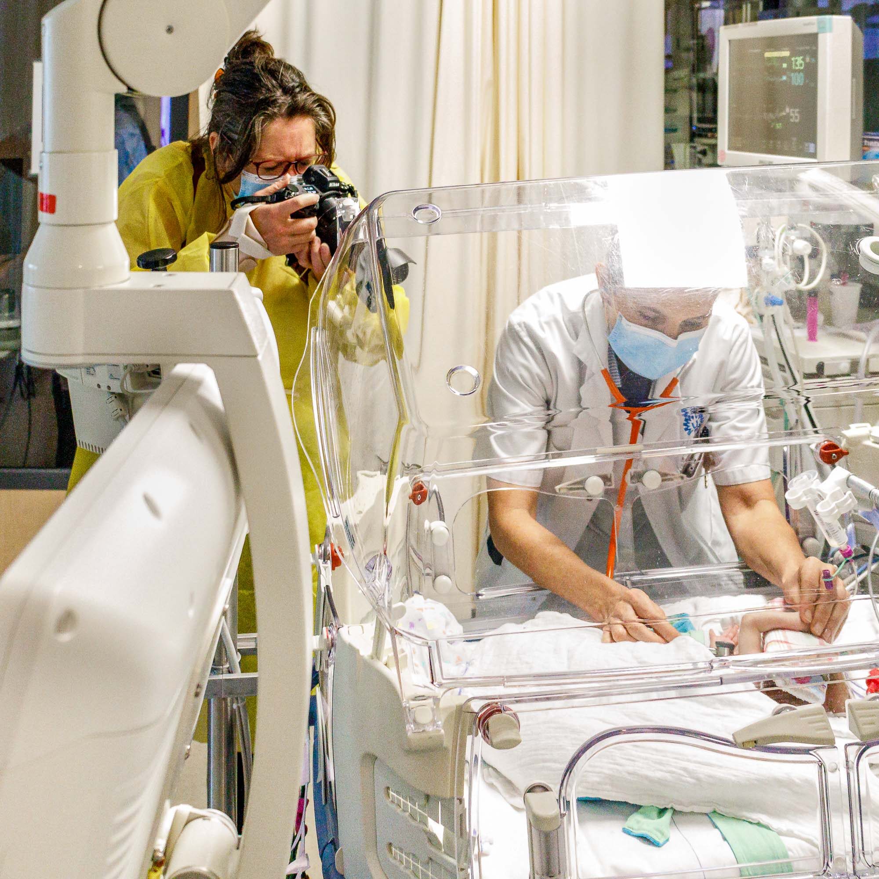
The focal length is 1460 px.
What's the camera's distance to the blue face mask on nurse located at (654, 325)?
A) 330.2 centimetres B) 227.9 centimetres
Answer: B
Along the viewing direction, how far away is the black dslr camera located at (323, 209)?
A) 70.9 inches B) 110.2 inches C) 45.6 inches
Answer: B
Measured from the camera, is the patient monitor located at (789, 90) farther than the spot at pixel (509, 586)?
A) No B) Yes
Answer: B
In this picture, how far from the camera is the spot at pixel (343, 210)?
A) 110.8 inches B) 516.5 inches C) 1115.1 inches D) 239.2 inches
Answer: A
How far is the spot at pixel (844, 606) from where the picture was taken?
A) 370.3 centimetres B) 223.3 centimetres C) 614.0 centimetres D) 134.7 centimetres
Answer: B
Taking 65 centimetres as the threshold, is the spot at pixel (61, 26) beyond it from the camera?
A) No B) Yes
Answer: B
